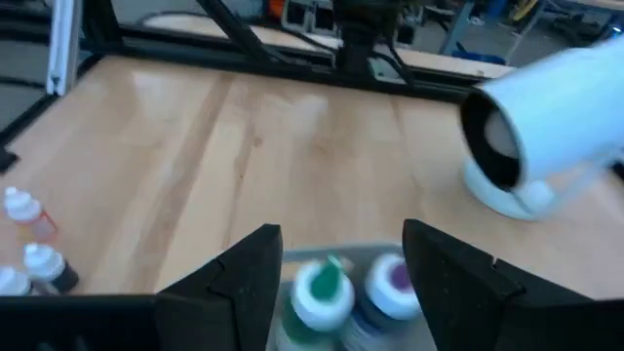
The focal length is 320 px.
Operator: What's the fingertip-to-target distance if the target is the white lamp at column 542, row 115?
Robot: 236 millimetres
